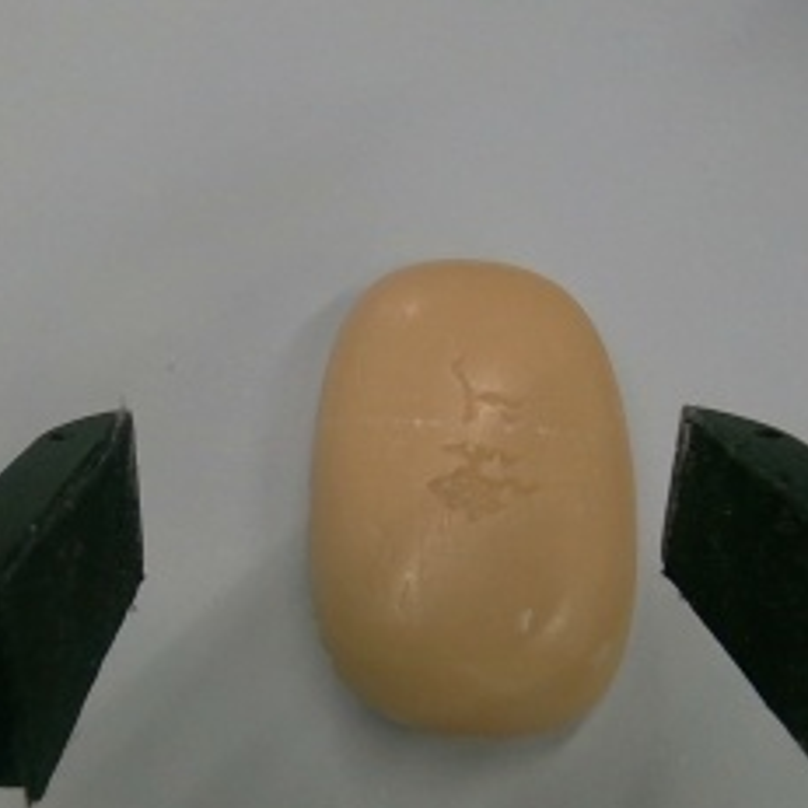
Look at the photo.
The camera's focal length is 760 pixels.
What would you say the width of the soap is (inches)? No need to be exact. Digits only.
2

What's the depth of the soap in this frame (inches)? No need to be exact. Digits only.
5

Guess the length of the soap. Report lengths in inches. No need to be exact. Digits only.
3

